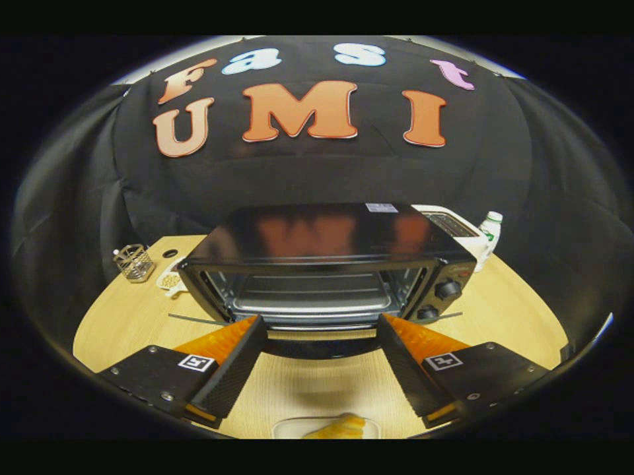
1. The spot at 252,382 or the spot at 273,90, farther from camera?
The spot at 273,90
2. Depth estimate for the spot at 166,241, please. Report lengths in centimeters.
79.8 centimeters
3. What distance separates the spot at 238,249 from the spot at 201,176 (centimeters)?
73.3 centimeters
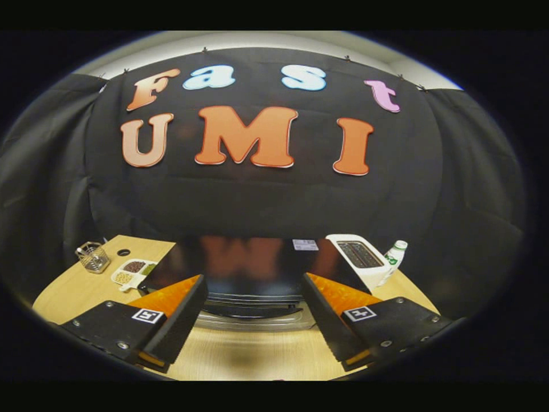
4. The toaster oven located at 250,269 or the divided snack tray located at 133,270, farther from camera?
The divided snack tray
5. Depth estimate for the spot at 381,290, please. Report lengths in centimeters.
49.3 centimeters
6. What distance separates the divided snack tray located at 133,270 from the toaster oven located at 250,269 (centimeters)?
48.2 centimeters
